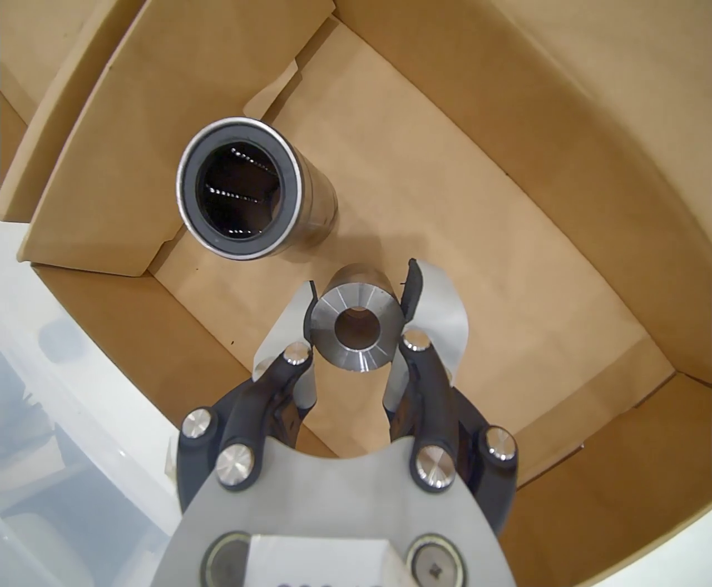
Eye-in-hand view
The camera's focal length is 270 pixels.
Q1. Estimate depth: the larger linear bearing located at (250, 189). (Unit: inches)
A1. 5.1 inches

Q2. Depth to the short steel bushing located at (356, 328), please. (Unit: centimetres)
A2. 11.5 centimetres

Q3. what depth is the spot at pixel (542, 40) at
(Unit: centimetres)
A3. 7.0 centimetres

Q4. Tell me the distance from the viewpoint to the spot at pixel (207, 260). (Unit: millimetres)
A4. 178 millimetres

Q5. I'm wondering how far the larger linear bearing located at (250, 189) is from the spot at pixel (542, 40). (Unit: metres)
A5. 0.122 metres

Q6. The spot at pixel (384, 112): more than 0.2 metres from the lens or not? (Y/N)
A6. N

